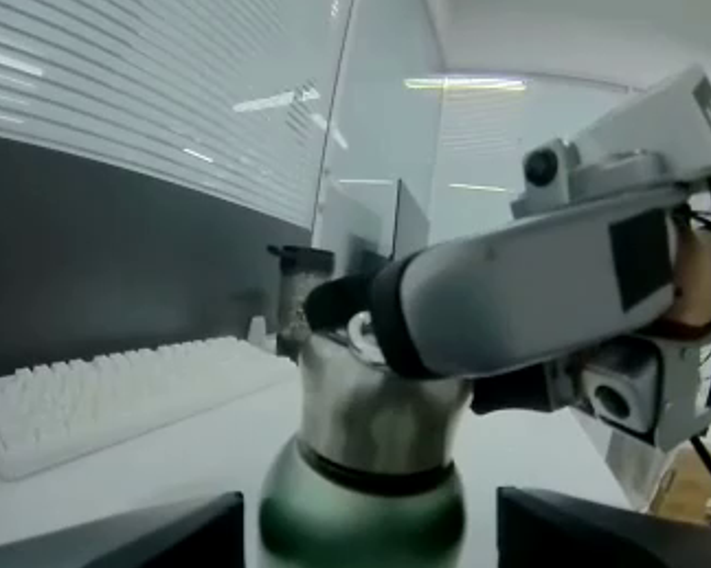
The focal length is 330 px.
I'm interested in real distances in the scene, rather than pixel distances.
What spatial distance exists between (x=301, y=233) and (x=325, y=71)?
42.2 cm

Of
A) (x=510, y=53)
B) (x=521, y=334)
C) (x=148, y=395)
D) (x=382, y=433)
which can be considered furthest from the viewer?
(x=510, y=53)

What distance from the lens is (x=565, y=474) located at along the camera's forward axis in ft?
0.82

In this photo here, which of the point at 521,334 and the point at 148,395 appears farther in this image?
the point at 148,395

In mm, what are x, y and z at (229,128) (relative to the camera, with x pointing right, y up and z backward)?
(-213, 269, -534)

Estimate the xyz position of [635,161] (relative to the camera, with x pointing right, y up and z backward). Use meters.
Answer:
(0.098, 0.047, -0.095)

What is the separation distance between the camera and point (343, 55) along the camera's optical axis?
828 mm

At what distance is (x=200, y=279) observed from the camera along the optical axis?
479mm

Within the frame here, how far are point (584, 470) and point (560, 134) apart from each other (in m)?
2.03

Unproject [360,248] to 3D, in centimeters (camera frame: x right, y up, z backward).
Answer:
(1.8, 11.9, -111.4)

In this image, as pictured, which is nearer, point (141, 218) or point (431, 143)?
point (141, 218)

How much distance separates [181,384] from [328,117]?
0.73 meters

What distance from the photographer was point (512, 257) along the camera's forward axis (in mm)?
61

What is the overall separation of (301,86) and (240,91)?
0.20 meters

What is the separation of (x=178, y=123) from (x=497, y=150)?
6.012 feet

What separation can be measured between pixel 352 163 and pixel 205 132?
538 millimetres

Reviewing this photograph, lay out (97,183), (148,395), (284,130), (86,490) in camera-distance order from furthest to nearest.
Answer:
1. (284,130)
2. (97,183)
3. (148,395)
4. (86,490)

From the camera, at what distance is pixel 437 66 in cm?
174.6

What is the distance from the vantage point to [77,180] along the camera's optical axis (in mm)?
296

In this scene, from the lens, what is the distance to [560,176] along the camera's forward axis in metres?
0.13

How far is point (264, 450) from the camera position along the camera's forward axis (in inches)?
9.95

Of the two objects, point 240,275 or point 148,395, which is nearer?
point 148,395

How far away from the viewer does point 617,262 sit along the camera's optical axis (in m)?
0.06
